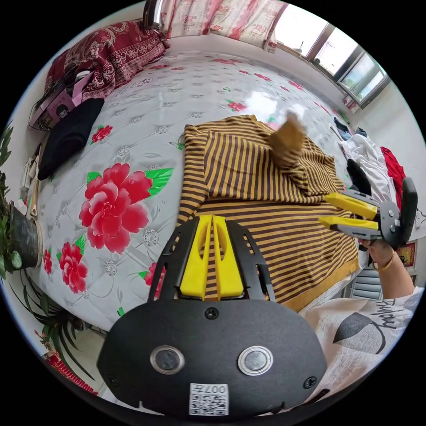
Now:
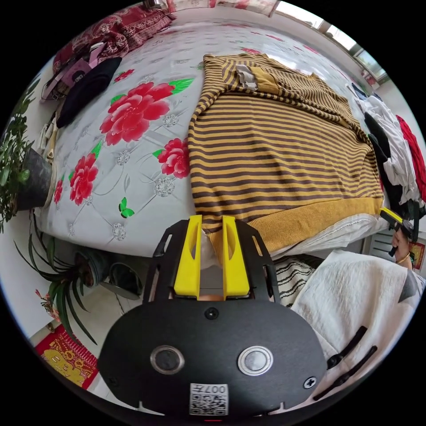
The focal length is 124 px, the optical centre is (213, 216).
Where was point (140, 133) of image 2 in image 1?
[123, 247]
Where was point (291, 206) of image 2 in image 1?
hidden
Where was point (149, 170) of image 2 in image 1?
[139, 290]
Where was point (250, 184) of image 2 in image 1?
hidden
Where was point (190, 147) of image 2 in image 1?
hidden
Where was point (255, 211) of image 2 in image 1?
hidden
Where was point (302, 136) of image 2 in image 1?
[279, 242]
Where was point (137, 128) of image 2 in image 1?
[118, 238]
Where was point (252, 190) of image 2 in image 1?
hidden
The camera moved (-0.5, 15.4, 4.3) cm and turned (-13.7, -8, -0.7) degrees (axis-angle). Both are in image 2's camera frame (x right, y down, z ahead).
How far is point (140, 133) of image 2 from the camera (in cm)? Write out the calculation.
Same point in image 1: (123, 247)
Lens distortion: too large to triangulate
Depth ≈ 17.3 cm
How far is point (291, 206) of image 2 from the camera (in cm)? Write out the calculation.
Same point in image 1: hidden, so can't triangulate
Depth ≈ 16.1 cm
